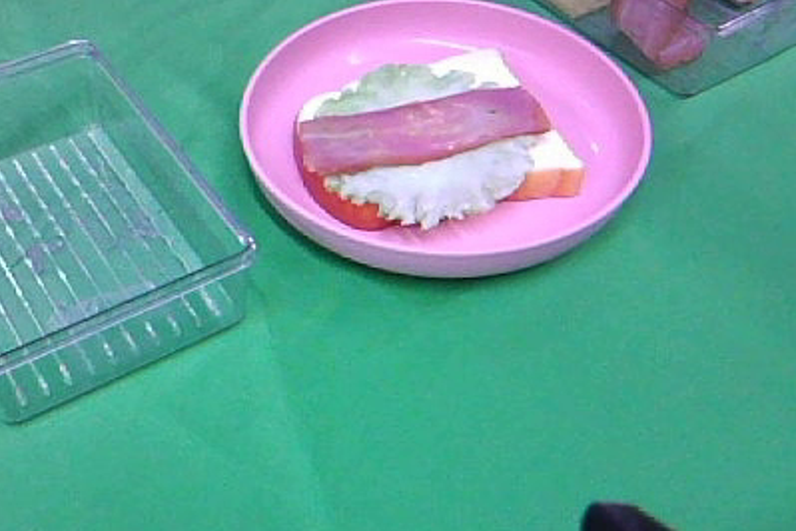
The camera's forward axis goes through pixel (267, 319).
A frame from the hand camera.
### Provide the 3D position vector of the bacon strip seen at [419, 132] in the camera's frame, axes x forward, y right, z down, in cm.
(50.3, 7.8, -9.5)

